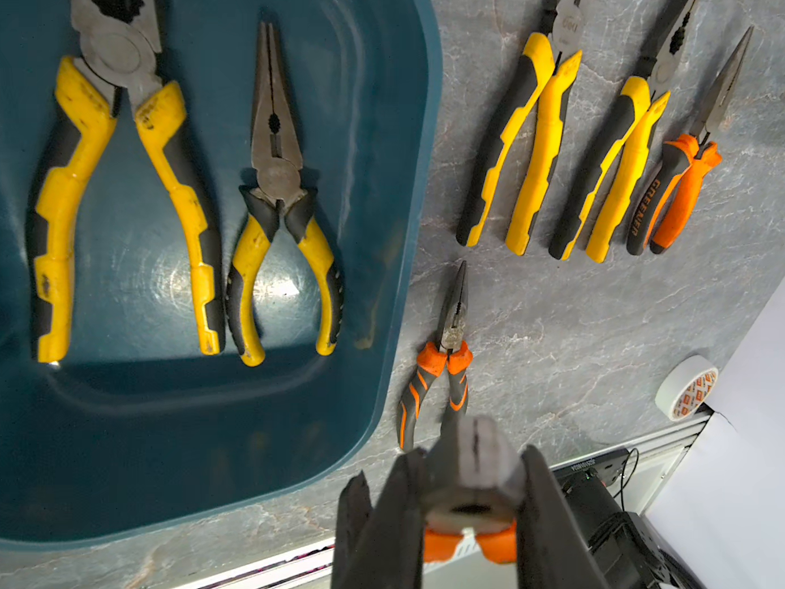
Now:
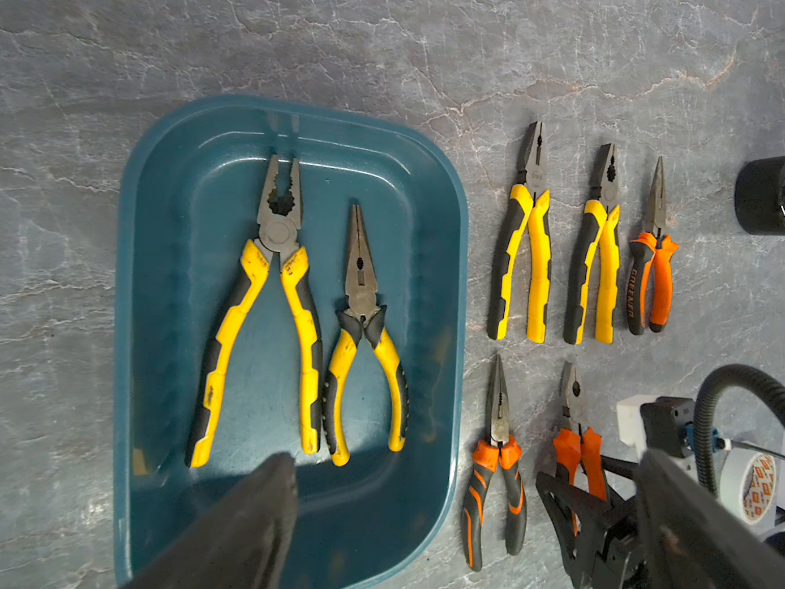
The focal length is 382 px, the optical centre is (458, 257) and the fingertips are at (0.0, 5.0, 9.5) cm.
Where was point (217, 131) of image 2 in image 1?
out of view
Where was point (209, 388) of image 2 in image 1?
[42, 277]
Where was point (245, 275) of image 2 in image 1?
[68, 120]
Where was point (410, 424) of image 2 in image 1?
[343, 330]
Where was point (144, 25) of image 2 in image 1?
out of view
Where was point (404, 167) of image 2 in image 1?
out of view
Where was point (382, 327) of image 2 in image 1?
[309, 217]
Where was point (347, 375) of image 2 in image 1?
[256, 272]
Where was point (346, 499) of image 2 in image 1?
[259, 393]
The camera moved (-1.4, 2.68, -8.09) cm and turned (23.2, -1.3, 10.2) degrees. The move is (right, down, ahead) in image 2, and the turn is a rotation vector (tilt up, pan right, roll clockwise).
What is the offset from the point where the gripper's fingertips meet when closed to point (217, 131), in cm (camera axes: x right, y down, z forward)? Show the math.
Match in image 1: out of view, so can't triangulate
Depth: about 20.3 cm
Right of the camera: about -12.8 cm
Down from the camera: about -6.3 cm
Offset = (right, down, depth) - fingertips = (-12.8, -6.3, 20.3) - (0.0, 5.0, 9.5) = (-12.8, -11.3, 10.8) cm
Between the fingers? no
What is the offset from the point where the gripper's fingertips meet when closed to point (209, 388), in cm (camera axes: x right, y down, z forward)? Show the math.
Match in image 1: (42, 277)
Lens distortion: small
Without the rotation = (42, 277) rotated by (-23.2, 1.3, -10.2) degrees = (23, 529)
Parallax in x = 23 - 209 = -186 px
Pixels from centre = 23 - 458 = -435 px
Depth = (focal length * move right - pixels from centre * move ahead) / parallax = (382 * (-1.4) - (-435) * (-8.09)) / (-186) = (-534.8 - 3519.15) / (-186) = -4053.95 / (-186) = 21.8 cm
Right of the camera: about -14.2 cm
Down from the camera: about 7.0 cm
Offset = (right, down, depth) - fingertips = (-14.2, 7.0, 21.8) - (0.0, 5.0, 9.5) = (-14.2, 2.0, 12.3) cm
Between the fingers? no
